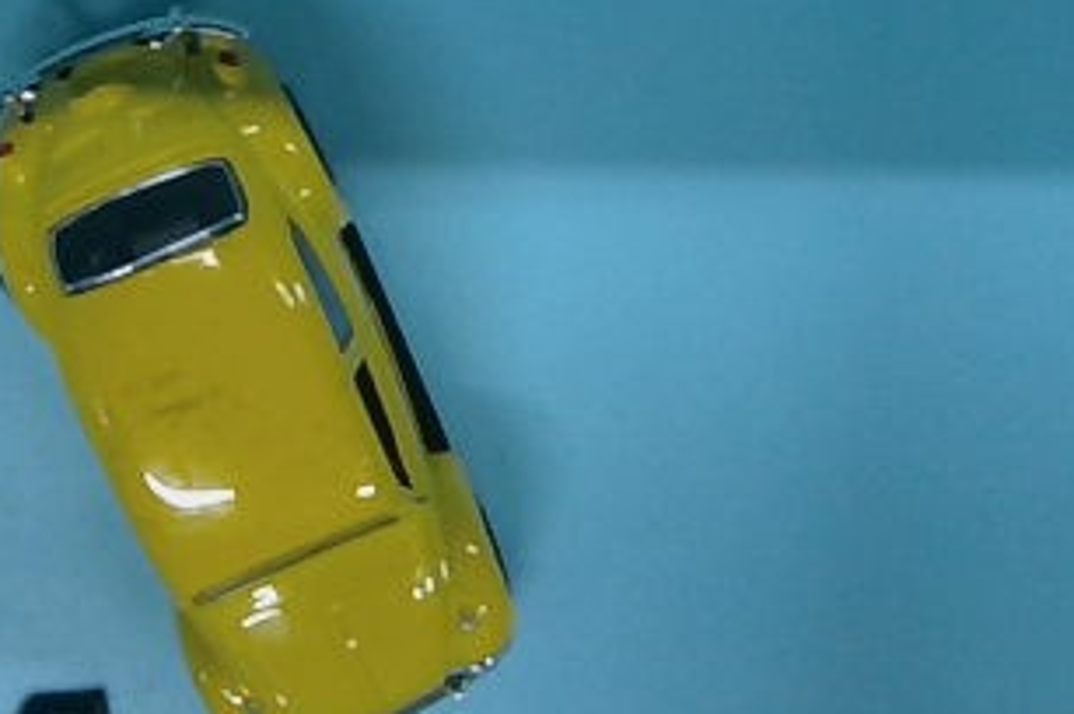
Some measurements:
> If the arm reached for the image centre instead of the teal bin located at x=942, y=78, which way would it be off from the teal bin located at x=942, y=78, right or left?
Left
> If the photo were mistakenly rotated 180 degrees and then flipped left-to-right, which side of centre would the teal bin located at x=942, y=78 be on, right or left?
Right
